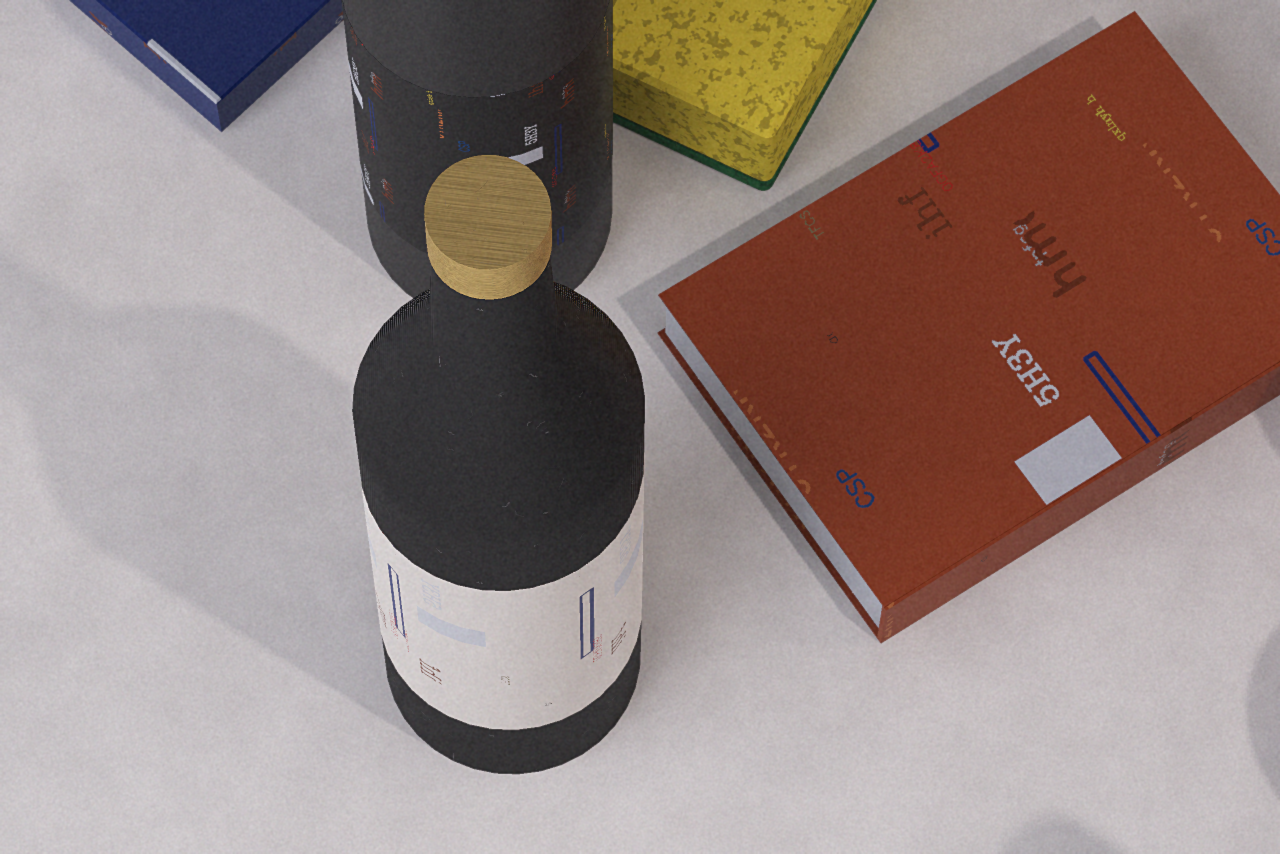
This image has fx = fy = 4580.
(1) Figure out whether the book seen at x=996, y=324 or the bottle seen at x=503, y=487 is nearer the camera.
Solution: The bottle.
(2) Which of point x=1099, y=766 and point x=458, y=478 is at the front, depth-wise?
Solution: Point x=458, y=478.
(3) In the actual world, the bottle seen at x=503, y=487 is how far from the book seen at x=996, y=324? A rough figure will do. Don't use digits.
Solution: Twenty-six centimetres.
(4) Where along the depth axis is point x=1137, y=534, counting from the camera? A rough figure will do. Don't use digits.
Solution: One hundred thirty-seven centimetres.
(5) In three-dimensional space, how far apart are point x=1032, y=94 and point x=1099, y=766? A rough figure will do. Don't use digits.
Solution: Twenty-one centimetres.
